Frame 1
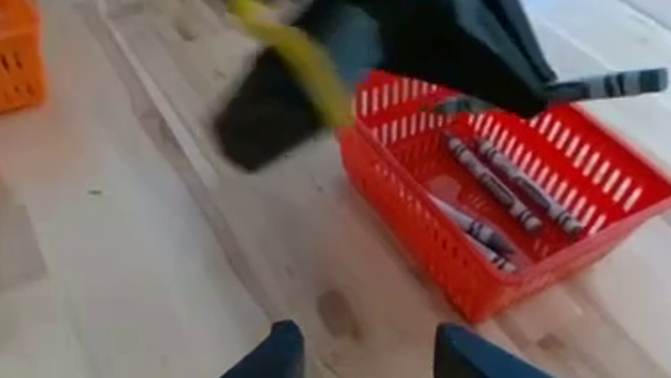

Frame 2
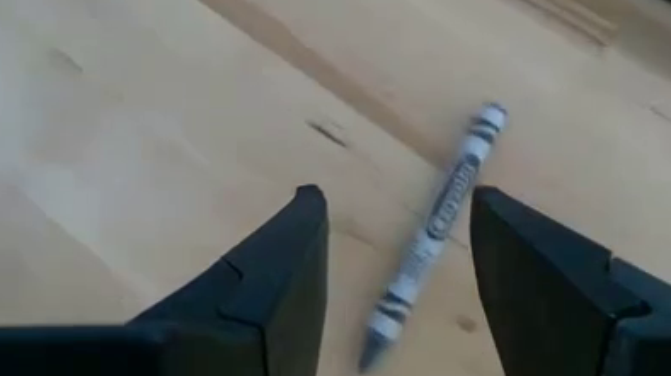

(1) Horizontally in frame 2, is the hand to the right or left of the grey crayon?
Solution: left
